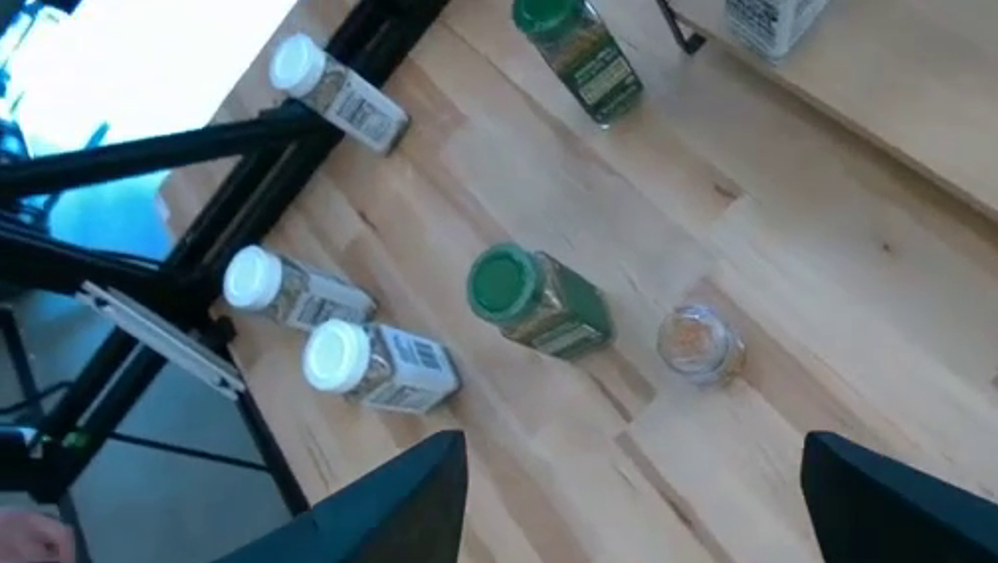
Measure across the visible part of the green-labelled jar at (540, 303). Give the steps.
True size: about 5.5 cm
Edge pixels: (515, 342), (565, 267)
Apparent size = sqrt((565 - 515)^2 + (342 - 267)^2) = 90 px
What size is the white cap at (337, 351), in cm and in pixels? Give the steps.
True size: about 4.5 cm
Edge pixels: (337, 320), (337, 391)
Apparent size = 391 - 320 = 71 px
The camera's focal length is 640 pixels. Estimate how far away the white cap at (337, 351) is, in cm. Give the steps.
Distance = focal length * true size / apparent size = 640 * 4.5 / 71 = 40.6 cm
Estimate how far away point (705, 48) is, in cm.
44.5
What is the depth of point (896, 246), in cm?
36.5
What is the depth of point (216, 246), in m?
0.630
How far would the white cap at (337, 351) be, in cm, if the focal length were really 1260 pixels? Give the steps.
Distance = focal length * true size / apparent size = 1260 * 4.5 / 71 = 79.9 cm
